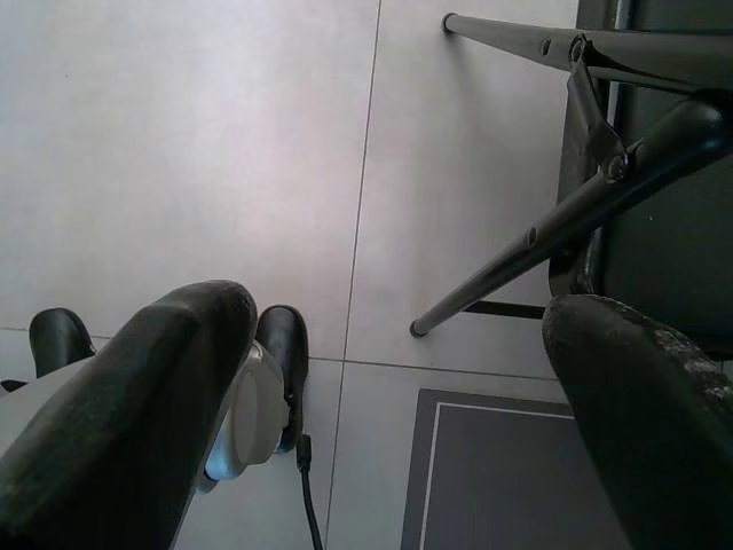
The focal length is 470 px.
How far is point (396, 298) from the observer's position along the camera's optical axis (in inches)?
25.47

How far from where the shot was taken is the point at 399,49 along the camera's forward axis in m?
0.64

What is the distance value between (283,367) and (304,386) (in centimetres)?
5.6

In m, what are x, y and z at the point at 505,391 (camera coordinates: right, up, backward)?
(0.196, -0.172, -0.655)

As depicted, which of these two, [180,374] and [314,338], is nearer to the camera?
[180,374]

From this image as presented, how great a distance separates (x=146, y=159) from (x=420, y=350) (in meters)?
0.46

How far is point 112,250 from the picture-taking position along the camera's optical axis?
0.63m

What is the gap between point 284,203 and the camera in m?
0.63

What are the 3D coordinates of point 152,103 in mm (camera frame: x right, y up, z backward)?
(-288, 223, -622)

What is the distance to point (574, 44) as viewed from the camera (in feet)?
0.82

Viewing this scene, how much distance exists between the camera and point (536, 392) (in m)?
0.66

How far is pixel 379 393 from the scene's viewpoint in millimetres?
650

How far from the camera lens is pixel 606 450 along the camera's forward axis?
8.0cm

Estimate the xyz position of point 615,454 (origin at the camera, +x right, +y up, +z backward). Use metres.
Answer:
(0.042, -0.031, -0.078)

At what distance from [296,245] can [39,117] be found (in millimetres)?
379

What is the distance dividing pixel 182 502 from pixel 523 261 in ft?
0.89

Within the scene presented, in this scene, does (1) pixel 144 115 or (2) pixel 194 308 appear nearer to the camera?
(2) pixel 194 308

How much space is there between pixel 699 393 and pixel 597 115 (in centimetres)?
19.1

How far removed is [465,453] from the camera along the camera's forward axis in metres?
0.65

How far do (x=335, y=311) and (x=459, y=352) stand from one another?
0.18m
